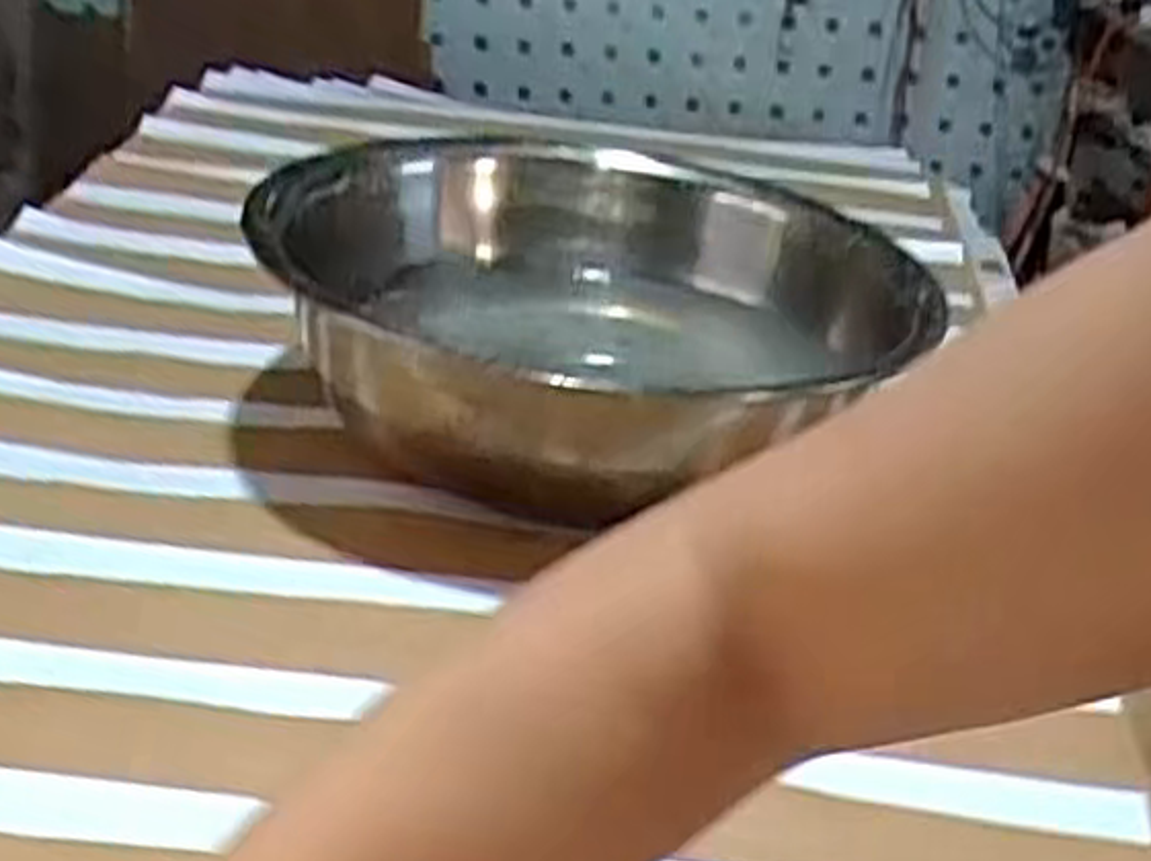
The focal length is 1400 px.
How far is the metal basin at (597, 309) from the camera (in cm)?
80.5
